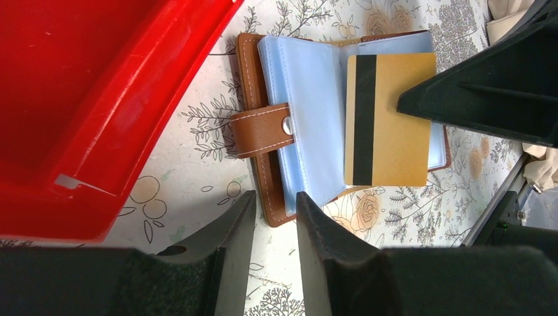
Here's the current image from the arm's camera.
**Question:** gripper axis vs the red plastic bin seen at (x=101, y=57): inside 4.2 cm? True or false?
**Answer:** false

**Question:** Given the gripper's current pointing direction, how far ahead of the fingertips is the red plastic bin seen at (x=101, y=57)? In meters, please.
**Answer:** Something like 0.021 m.

